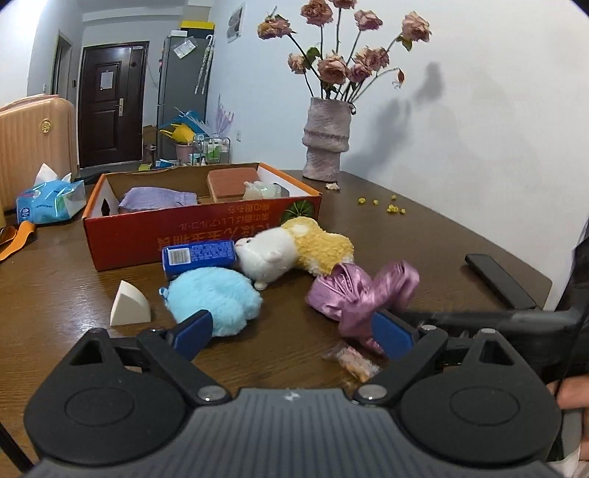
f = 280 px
Give me the depth of the spot at [342, 60]. I need it in inches. Answer in JSON. -> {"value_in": 19.8}
Quick one: the spot at [181, 266] or the spot at [178, 170], which is farther out from the camera? Answer in JSON. -> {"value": "spot at [178, 170]"}
Depth to the spot at [348, 297], please. I need it in inches. Answer in JSON. -> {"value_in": 9.3}
For the spot at [210, 346] and the spot at [257, 135], whose distance to the camera is larger? Answer in JSON. -> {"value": "spot at [257, 135]"}
